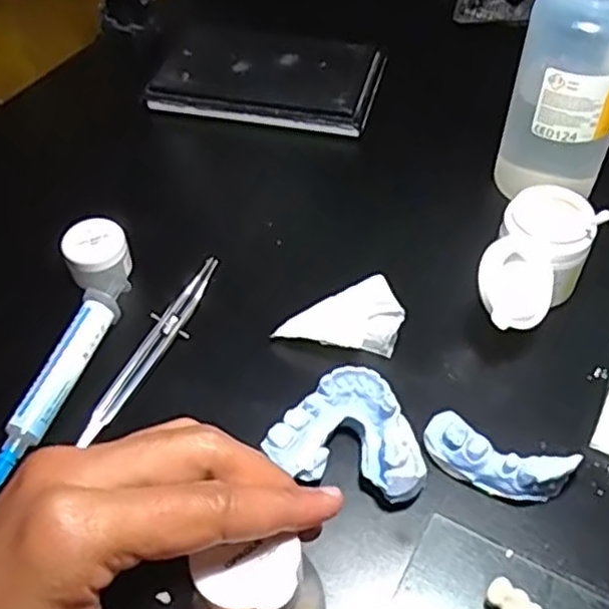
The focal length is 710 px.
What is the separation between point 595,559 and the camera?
11.48 inches

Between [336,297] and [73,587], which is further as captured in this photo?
[336,297]

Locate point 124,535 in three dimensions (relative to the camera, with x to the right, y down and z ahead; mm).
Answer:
(-51, 65, 201)

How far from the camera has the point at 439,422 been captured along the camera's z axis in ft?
1.030

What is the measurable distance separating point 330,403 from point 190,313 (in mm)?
97

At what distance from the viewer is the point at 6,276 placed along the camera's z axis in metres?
0.723

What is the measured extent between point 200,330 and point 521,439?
168mm

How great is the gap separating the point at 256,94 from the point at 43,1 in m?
0.332

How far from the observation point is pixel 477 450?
0.305 metres

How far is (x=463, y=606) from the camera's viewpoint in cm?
27.9

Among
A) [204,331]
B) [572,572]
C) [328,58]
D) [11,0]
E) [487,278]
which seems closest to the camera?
[572,572]

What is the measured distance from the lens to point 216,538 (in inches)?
8.40

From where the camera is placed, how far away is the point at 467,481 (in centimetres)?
31.1

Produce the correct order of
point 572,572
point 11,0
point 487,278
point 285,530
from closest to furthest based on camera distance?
point 285,530
point 572,572
point 487,278
point 11,0

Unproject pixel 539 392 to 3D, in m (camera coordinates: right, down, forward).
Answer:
(0.113, 0.043, 0.342)

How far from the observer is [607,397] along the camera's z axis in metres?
0.328

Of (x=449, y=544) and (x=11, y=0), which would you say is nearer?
(x=449, y=544)

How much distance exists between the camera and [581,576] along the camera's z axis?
28.6 centimetres

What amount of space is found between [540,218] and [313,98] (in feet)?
0.620

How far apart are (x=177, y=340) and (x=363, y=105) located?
21.3 cm

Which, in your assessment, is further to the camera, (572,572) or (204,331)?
(204,331)

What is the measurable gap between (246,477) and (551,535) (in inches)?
5.63

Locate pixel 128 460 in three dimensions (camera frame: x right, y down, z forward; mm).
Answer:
(-55, 49, 224)
